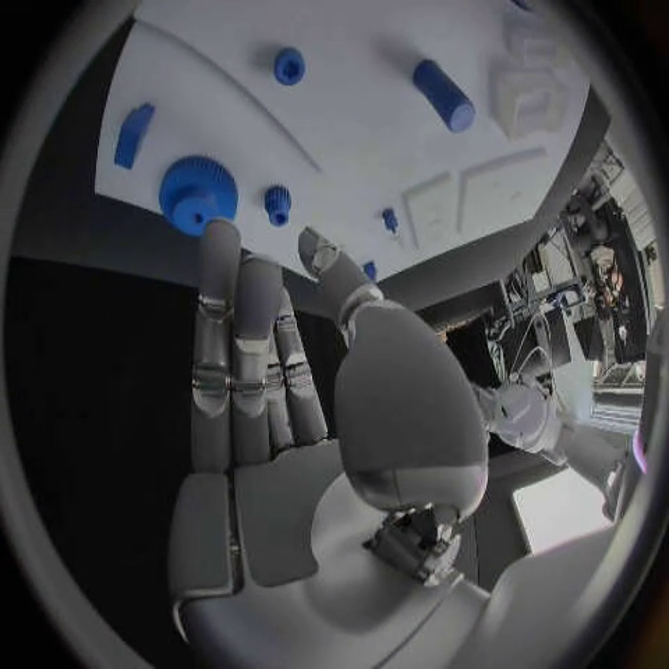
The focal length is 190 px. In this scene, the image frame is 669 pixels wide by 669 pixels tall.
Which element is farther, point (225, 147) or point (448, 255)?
point (448, 255)

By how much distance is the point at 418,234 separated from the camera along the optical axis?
0.21 metres

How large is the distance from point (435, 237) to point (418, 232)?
0.130 feet

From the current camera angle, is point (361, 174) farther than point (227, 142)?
Yes

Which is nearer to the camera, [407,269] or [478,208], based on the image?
[478,208]

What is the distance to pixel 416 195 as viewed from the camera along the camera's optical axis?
0.503ft

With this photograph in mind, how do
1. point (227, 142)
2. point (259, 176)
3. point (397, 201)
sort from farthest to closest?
point (397, 201), point (259, 176), point (227, 142)

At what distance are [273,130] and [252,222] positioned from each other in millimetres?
79

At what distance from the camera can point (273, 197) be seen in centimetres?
12.7

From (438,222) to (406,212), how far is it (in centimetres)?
4.9

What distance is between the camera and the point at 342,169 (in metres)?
0.12

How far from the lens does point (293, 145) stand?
0.333 feet

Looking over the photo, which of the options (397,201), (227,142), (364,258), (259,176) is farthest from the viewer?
(364,258)

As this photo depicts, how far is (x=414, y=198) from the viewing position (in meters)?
0.16

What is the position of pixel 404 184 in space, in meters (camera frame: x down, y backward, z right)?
(-0.111, -0.145, 0.070)

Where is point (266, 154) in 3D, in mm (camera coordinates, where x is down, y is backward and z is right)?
(-99, -102, -43)

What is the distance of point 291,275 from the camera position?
0.27 metres

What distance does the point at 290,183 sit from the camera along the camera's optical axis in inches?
5.11

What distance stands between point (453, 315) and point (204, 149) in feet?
4.83

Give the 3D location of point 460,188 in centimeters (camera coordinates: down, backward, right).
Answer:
(-12.1, -14.5, 13.7)

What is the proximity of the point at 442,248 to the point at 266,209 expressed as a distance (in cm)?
26.3

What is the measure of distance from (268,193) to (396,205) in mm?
126

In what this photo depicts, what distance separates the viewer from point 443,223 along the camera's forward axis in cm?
19.5
